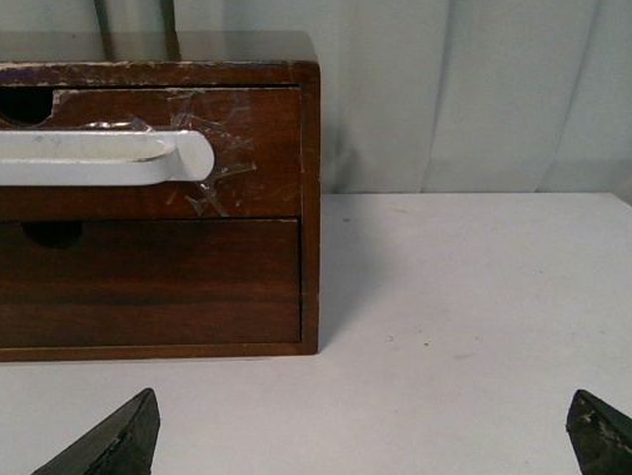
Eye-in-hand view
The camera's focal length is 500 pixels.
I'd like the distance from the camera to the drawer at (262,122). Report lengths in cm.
Approximately 29.6 cm.
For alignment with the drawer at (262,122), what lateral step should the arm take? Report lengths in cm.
Left: 3.9 cm.
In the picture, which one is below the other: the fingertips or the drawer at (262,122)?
The fingertips.
